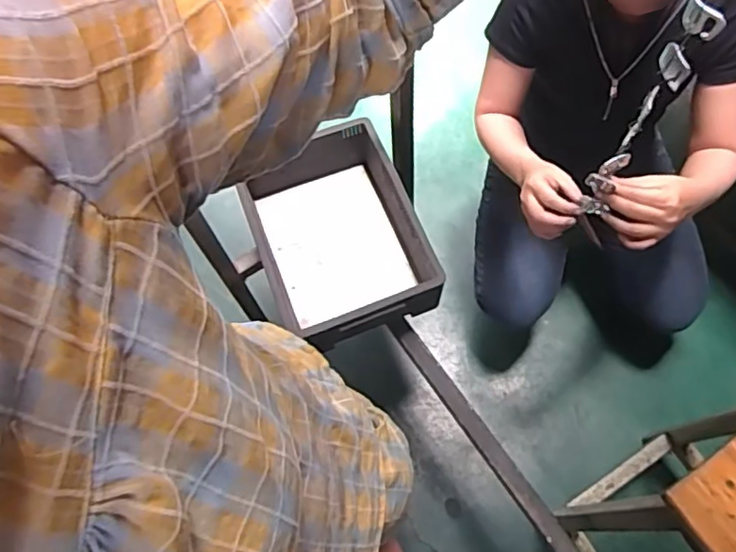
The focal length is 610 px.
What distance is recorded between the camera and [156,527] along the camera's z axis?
0.725ft

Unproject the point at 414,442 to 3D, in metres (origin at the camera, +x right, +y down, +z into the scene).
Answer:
(0.100, 0.342, 1.262)

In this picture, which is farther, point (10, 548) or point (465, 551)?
point (465, 551)

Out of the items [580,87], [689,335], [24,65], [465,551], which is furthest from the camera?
[689,335]

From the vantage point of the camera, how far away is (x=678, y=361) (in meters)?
1.285

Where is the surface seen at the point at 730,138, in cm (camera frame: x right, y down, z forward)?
(52.7, -19.9, 82.8)

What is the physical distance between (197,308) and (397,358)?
1.094 metres

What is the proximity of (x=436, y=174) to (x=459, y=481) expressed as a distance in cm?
72.8

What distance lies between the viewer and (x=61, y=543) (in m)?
0.202

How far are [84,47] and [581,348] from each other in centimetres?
130.0

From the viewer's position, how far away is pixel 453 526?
3.889ft

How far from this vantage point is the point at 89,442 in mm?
203

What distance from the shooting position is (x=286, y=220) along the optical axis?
109.1 cm

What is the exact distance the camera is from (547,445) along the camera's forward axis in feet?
4.049

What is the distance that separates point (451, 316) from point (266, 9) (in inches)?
45.27

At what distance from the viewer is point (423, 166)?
151.9 centimetres

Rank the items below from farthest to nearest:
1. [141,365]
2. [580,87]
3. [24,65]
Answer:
1. [580,87]
2. [141,365]
3. [24,65]

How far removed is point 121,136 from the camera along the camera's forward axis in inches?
7.76

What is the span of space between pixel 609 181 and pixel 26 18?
64.8 cm

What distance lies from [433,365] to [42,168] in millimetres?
845

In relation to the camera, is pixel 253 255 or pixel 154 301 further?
pixel 253 255

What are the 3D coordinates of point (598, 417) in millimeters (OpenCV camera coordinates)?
(491, 299, 1254)

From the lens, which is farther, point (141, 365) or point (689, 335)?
point (689, 335)
